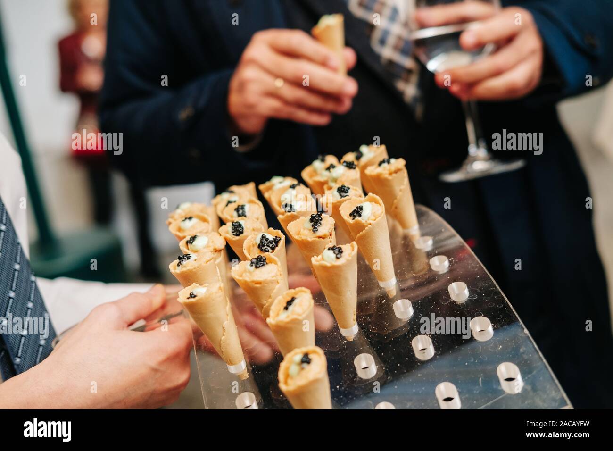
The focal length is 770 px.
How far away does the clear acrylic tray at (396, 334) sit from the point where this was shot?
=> 457 mm
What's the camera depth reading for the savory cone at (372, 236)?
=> 491 mm
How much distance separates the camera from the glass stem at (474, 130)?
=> 683 mm
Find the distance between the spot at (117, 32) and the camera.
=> 776 mm
